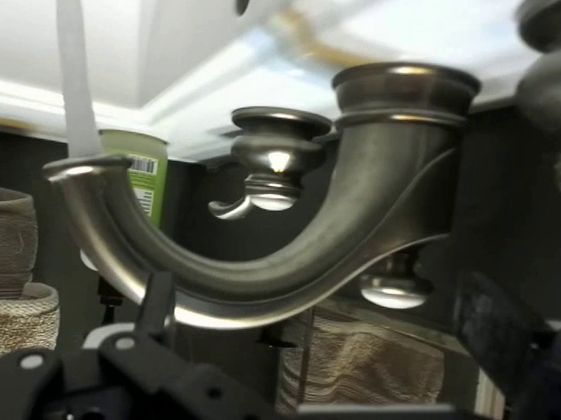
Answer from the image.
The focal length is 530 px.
Input: Give the 3D distance separating pixel (94, 188) and pixel (281, 31). Answer in centimetres.
Output: 9.8
Input: Which sits further from the lens, pixel (273, 193) or pixel (465, 114)?
Output: pixel (273, 193)
Input: Which would the camera see as farther away: pixel (395, 318) or pixel (537, 257)?
Output: pixel (395, 318)
